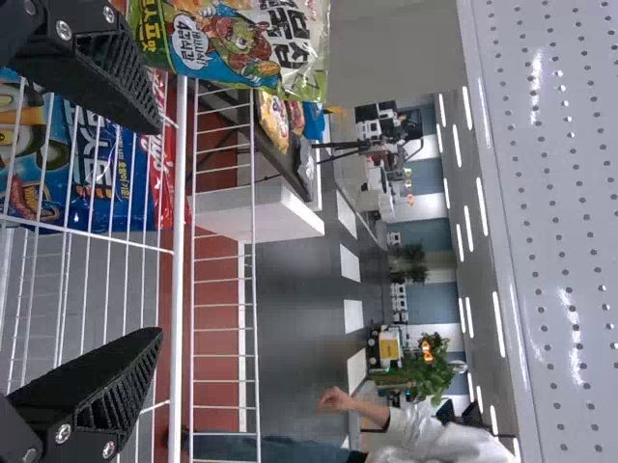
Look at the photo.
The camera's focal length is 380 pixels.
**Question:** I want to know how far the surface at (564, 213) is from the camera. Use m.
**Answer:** 0.343 metres

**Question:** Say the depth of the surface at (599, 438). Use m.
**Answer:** 0.304 metres

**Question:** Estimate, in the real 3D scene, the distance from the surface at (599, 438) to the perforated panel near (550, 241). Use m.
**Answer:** 0.163 metres

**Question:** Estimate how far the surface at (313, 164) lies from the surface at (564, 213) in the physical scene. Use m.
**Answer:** 1.461 metres

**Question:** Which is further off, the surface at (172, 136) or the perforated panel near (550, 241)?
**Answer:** the surface at (172, 136)

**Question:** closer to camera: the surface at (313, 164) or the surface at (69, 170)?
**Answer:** the surface at (69, 170)

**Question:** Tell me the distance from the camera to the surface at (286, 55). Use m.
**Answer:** 0.430 metres

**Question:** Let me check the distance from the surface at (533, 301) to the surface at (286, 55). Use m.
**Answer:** 0.359 metres

